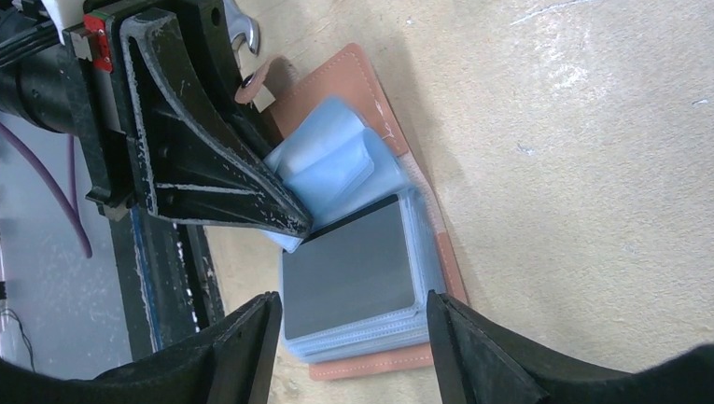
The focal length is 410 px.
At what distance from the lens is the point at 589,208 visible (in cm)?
15.7

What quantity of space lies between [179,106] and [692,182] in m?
0.193

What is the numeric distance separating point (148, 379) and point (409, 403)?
6.65 inches

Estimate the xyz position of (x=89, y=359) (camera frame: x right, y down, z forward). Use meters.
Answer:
(-0.291, 0.171, 0.432)

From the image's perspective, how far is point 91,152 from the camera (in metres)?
0.179

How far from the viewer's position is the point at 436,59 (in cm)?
20.0

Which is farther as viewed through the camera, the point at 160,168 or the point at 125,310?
the point at 125,310

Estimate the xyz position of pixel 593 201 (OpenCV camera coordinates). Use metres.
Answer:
(0.092, 0.000, 0.156)

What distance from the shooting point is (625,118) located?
0.151m

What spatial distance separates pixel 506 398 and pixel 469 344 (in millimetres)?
22

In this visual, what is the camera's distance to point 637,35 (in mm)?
149

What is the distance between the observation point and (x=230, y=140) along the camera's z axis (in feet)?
0.612

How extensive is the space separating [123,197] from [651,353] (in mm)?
233

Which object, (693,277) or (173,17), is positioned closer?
(693,277)

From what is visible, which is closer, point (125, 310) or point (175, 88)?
point (175, 88)

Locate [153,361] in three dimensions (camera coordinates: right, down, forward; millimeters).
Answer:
(-41, 32, 80)

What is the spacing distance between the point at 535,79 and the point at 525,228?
0.063 meters

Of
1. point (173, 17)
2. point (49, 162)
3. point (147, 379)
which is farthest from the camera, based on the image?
point (49, 162)

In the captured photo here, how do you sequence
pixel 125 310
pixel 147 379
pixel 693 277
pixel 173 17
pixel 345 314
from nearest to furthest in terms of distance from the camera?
pixel 147 379 < pixel 693 277 < pixel 173 17 < pixel 345 314 < pixel 125 310

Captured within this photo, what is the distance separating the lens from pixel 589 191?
0.515ft

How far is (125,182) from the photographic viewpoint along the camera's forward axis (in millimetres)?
199

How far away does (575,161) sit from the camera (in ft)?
0.526

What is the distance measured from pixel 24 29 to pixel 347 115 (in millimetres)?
143
